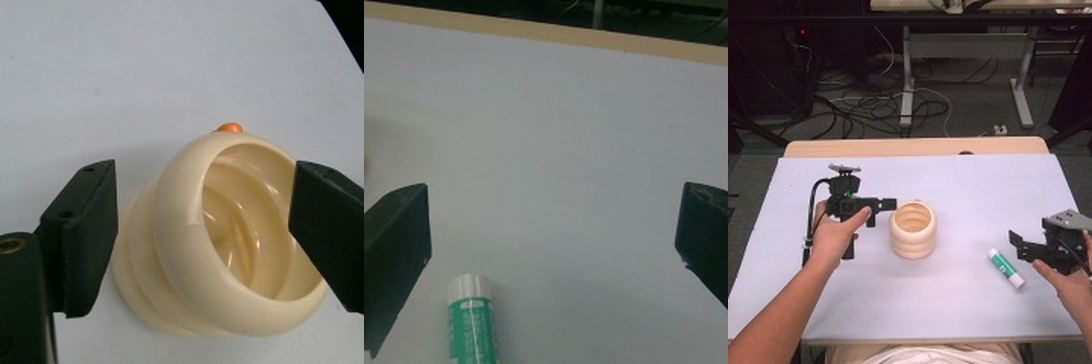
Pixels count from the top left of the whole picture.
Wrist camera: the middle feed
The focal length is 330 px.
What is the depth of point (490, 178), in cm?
26.5
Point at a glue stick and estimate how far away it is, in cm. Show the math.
Position in the image: (470, 322)
Edges: (447, 319), (492, 318)
Span in pixels = √((492 - 447)² + (319 - 318)²) = 45 px
True span ≈ 2.3 cm
Depth = focal length · true span / span in pixels = 330 · 2.3 / 45 = 16.9 cm
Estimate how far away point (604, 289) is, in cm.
20.2
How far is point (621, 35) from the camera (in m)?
0.457
